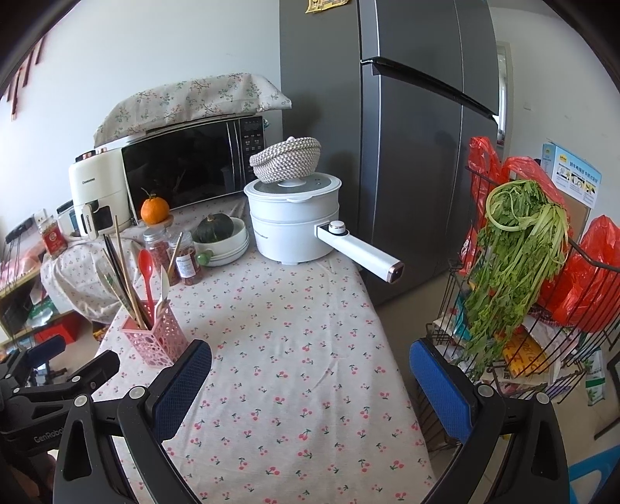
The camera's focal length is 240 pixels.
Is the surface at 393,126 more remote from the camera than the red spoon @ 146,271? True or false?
True.
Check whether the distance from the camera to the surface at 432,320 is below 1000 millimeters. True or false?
True.
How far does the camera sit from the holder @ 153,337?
287 millimeters.
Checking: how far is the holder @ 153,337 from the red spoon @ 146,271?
104 millimeters.
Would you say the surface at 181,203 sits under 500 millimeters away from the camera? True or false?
False.
